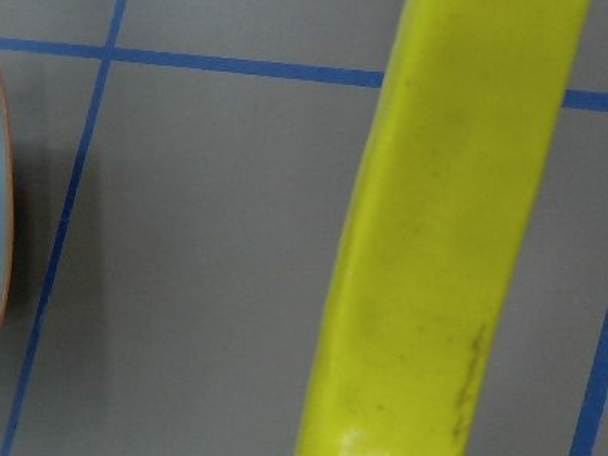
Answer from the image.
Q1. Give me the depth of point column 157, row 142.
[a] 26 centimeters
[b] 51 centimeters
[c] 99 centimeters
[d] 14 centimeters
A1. [b]

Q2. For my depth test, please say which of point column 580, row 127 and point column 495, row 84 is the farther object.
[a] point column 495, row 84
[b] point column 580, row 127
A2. [b]

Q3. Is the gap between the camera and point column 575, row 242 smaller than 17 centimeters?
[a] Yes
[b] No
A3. [b]

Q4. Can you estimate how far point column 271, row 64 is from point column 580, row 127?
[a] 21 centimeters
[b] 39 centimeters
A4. [a]

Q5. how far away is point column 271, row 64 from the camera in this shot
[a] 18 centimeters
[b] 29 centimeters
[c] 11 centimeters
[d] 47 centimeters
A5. [d]

